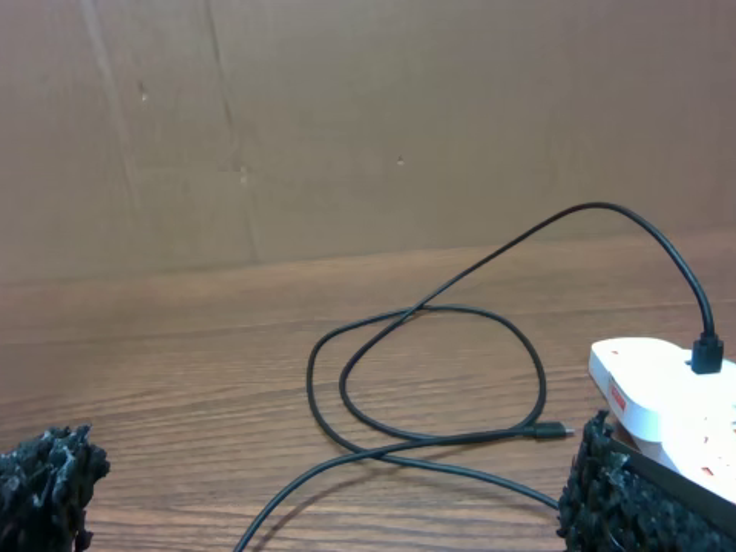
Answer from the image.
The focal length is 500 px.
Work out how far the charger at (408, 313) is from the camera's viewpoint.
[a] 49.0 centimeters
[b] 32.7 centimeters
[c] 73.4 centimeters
[a]
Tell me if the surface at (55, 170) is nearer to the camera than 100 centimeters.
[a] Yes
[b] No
[a]
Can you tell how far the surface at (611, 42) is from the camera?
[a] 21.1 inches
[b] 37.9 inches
[a]
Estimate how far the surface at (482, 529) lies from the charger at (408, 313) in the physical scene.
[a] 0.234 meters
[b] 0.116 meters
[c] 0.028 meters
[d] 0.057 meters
[a]
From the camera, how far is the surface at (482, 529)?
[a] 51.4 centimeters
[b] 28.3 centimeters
[b]
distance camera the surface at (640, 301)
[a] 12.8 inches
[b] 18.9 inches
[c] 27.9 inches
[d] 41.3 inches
[b]
